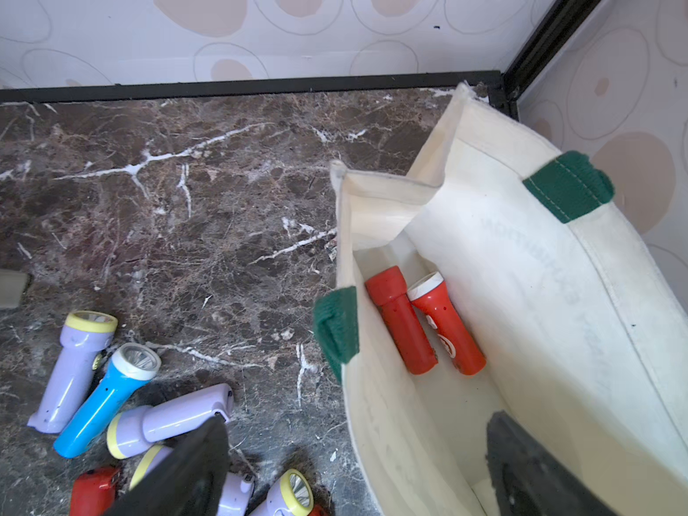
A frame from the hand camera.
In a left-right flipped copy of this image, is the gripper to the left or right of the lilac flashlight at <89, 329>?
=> Left
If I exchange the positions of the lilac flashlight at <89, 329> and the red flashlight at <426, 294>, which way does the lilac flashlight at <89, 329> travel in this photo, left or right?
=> Right
